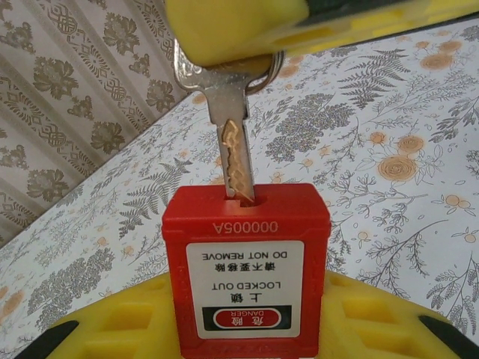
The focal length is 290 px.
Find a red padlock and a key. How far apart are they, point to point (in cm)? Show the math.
Red padlock: pixel (248, 265), depth: about 6.9 cm
Key: pixel (223, 84), depth: about 6.7 cm
Difference in the image plane: about 4.3 cm
Depth difference = 6.9 - 6.7 = 0.2 cm
Straight-line distance = sqrt(difference in the image plane^2 + depth difference^2) = sqrt(4.3^2 + 0.2^2) = 4.3 cm
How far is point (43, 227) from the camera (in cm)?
49.4
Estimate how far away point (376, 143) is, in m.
0.366
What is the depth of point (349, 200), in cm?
32.7
